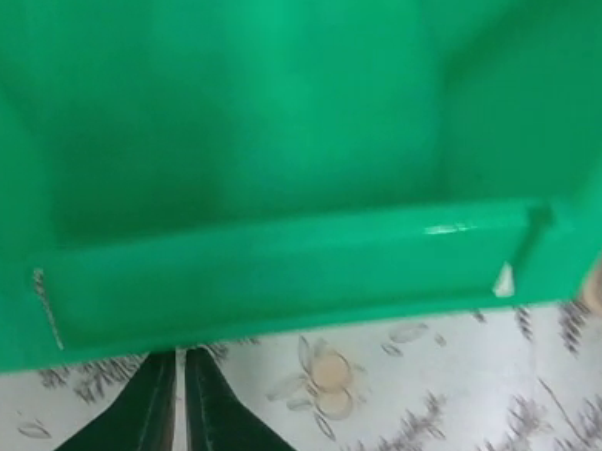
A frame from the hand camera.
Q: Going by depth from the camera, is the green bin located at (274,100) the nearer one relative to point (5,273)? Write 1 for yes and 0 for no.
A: 0
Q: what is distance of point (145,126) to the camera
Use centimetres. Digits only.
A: 15.8
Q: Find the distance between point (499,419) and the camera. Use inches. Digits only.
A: 6.8
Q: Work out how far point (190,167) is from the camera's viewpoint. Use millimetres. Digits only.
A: 159
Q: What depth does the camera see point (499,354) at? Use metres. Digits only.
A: 0.174
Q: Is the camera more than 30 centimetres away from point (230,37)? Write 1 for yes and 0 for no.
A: 0
